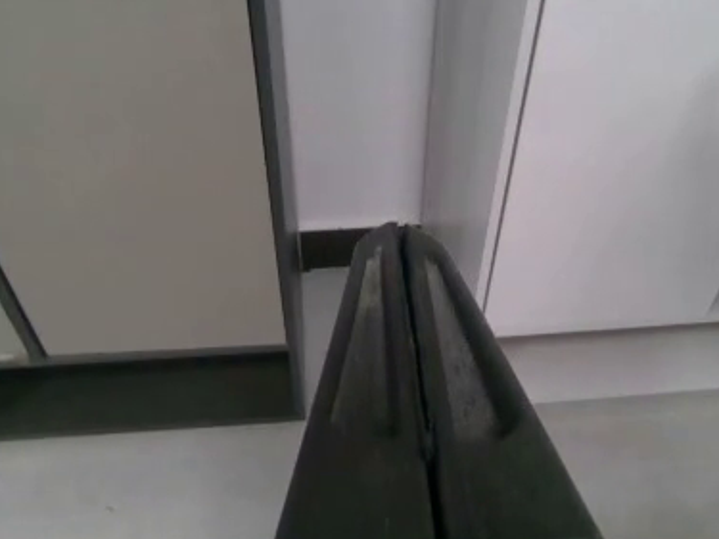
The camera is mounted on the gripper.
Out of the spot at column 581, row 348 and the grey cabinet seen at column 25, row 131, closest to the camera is the grey cabinet seen at column 25, row 131.
